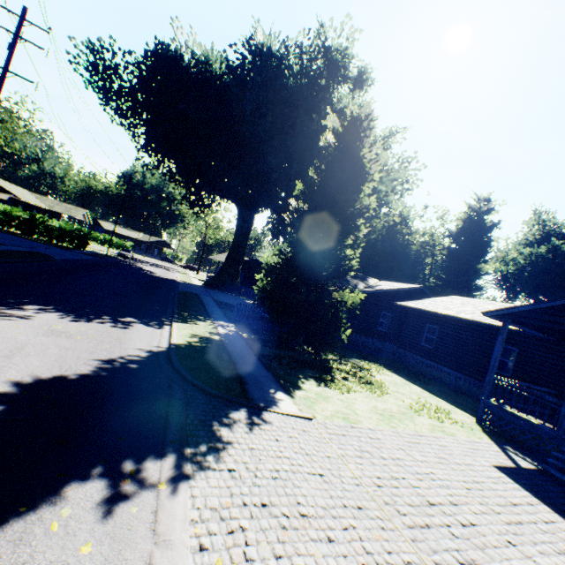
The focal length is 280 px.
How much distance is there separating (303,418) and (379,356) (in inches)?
687

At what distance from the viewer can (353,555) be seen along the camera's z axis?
3.56 meters

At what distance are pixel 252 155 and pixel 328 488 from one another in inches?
1405

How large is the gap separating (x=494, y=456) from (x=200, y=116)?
33.5 meters

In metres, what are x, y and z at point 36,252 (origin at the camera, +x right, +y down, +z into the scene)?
(-18.87, -2.27, 21.69)

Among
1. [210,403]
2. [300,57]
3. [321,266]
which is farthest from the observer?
[300,57]

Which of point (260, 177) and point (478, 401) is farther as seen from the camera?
point (260, 177)

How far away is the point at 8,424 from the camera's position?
404 cm

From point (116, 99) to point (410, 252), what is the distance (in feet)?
146

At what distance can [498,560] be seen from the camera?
14.1 feet

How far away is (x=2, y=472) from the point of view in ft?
10.8

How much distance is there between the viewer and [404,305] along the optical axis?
21703 millimetres

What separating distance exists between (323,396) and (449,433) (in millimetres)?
4396

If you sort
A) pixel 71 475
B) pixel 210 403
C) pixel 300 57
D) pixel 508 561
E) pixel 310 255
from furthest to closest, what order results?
pixel 300 57 > pixel 310 255 > pixel 210 403 > pixel 508 561 > pixel 71 475

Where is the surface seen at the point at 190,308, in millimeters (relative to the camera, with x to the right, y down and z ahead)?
(-5756, 1625, 17625)

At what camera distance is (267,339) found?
15664mm

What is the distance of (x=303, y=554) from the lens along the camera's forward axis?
3330 millimetres

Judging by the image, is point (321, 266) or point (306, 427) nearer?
point (306, 427)

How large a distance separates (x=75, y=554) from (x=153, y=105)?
39.7 meters

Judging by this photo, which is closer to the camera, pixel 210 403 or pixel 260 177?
pixel 210 403

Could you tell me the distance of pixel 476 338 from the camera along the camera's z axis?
1750 cm

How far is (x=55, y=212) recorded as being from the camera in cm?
5884

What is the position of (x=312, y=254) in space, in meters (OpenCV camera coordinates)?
(1.59, -1.50, 15.23)
